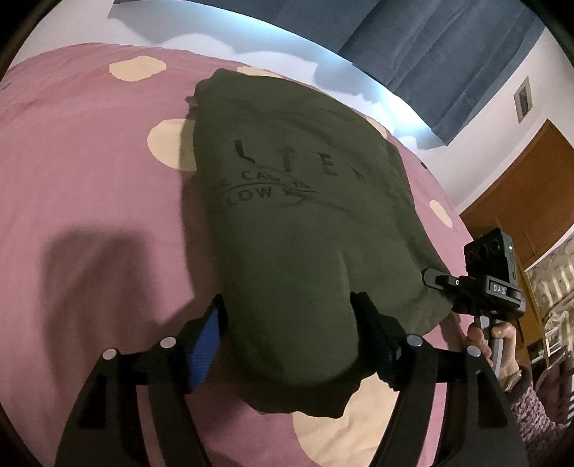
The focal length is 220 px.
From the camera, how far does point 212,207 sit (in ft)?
0.38

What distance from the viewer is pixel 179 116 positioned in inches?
7.65

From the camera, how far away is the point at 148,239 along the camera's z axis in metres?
0.12

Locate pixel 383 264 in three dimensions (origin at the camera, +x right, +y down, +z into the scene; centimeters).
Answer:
(7.1, 2.2, 15.0)

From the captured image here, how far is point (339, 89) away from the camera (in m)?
0.67

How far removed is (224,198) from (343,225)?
0.07 m

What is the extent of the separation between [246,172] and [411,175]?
0.55m

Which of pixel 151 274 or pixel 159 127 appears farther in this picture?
pixel 159 127

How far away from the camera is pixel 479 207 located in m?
1.47

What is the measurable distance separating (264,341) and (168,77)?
1.139 ft

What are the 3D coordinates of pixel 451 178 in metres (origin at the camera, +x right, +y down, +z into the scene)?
(1.204, -0.417, 1.261)

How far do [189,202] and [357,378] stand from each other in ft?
0.49

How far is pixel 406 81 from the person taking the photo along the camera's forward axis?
59.0 centimetres

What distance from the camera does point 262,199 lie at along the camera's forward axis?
0.365ft

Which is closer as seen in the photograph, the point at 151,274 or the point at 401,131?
the point at 151,274

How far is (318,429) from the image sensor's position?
0.328 ft
